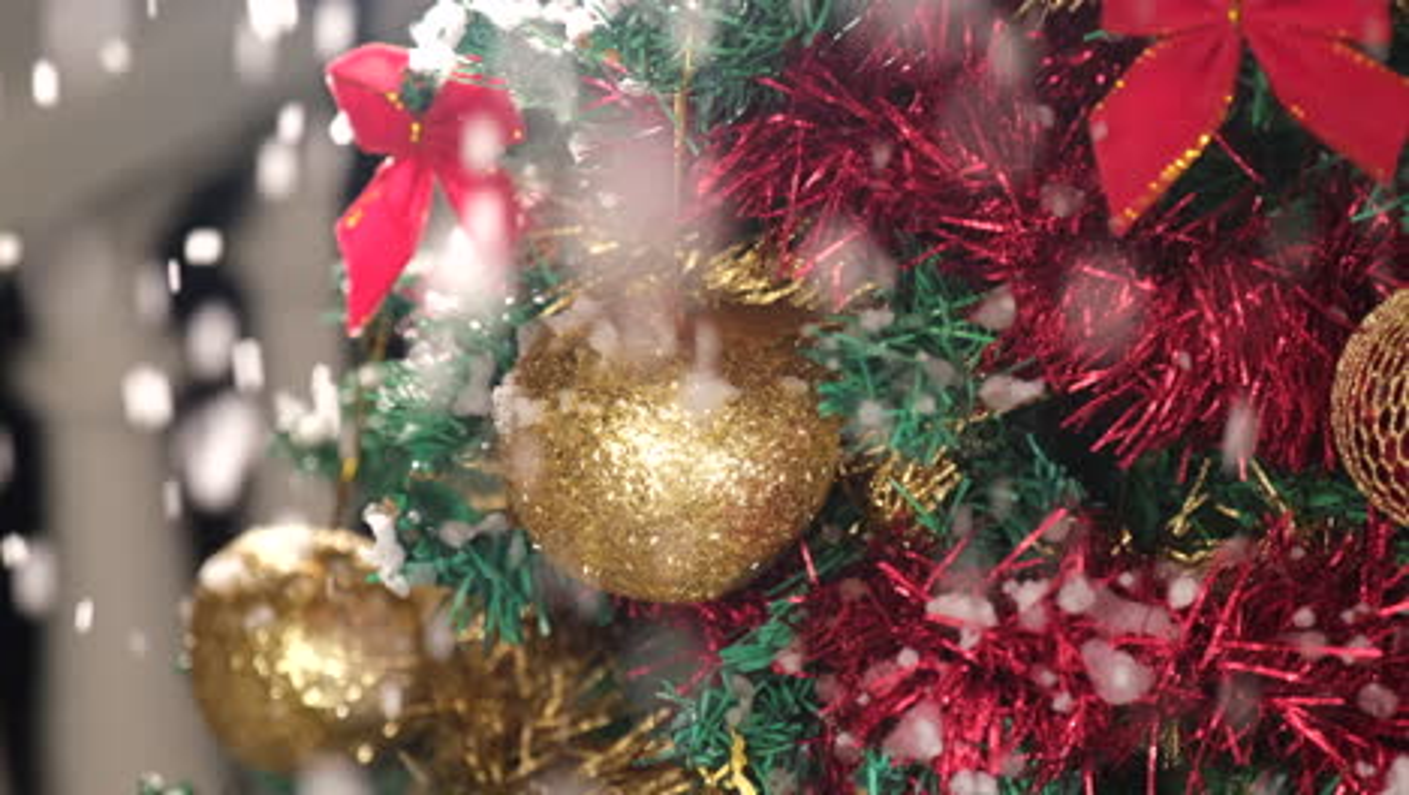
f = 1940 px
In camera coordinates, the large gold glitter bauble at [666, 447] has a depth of 0.330m.
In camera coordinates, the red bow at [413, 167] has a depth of 0.390m.
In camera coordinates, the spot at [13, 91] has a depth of 0.498m.
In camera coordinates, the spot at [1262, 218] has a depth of 0.322m.
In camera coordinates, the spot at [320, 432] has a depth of 0.446m.
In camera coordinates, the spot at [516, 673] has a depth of 0.413m.
